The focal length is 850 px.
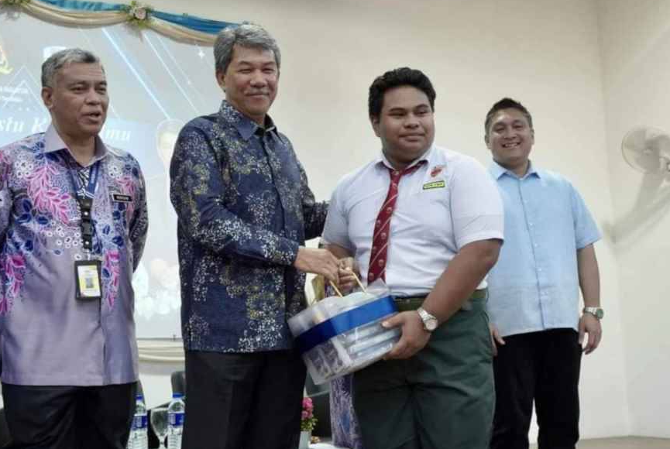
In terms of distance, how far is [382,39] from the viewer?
6.63 metres

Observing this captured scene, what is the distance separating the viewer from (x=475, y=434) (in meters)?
2.14

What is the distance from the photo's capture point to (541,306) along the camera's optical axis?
10.2ft

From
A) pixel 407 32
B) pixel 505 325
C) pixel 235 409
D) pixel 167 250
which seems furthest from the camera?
pixel 407 32

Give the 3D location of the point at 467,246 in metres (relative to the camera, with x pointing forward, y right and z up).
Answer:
(2.14, 0.33, -0.06)

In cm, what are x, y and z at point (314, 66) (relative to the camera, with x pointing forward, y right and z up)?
(630, -16, 117)

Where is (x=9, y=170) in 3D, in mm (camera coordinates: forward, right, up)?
(2157, -833, 138)

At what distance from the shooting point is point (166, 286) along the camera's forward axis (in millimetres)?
5491

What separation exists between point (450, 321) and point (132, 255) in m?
0.90

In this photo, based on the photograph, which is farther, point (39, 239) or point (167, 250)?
point (167, 250)

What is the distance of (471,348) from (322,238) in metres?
0.56

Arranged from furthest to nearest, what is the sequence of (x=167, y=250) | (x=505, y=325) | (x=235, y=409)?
(x=167, y=250)
(x=505, y=325)
(x=235, y=409)

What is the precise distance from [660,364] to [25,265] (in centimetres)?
594

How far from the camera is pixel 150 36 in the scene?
18.7 feet

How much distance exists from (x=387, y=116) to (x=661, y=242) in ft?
17.1

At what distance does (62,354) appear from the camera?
2067 millimetres

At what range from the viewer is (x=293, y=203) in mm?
2240

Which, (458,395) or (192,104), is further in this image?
(192,104)

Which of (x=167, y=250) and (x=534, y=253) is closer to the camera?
(x=534, y=253)

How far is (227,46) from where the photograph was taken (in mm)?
2217

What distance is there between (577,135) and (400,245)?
5.57m

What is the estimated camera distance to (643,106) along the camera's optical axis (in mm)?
7121

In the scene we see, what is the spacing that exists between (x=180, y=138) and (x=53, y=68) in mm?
419
